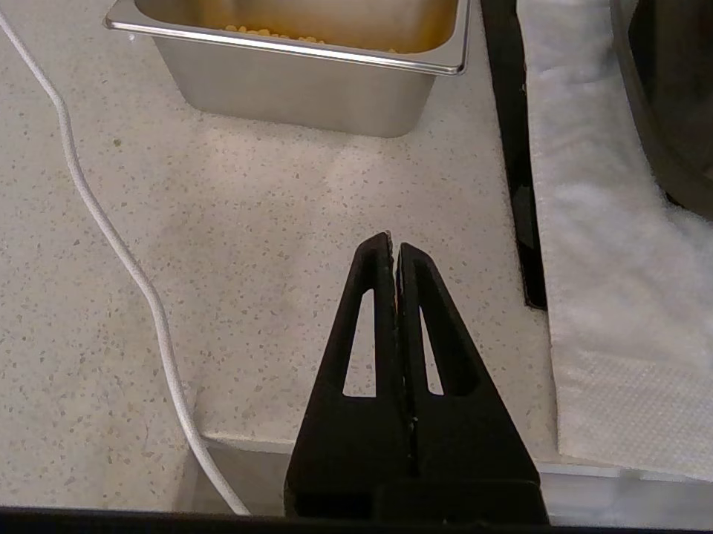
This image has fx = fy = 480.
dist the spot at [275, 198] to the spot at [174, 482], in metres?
0.206 m
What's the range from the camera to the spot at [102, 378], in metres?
0.280 m
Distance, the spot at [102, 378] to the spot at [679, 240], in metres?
0.411 m
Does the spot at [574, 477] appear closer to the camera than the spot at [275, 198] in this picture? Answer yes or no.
Yes
